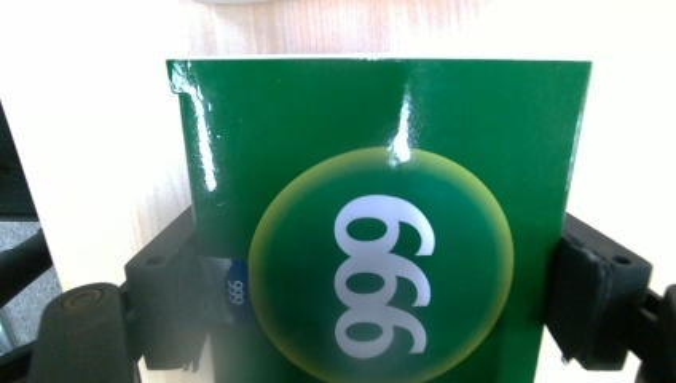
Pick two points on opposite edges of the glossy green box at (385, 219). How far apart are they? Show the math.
Actual span ≈ 7.7 cm
Endpoints: (197, 218), (562, 221)
Span in the image = √((562 − 197)² + (221 − 218)²) = 365 px
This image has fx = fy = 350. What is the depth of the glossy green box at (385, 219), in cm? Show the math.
Depth = focal length × actual span ÷ span in the image = 350 × 7.7 ÷ 365 = 7.4 cm
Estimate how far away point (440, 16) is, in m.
0.161
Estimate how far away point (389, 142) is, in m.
0.067
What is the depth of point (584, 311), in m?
0.069
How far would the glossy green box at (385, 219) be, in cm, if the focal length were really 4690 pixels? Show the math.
Depth = focal length × actual span ÷ span in the image = 4690 × 7.7 ÷ 365 = 98.9 cm
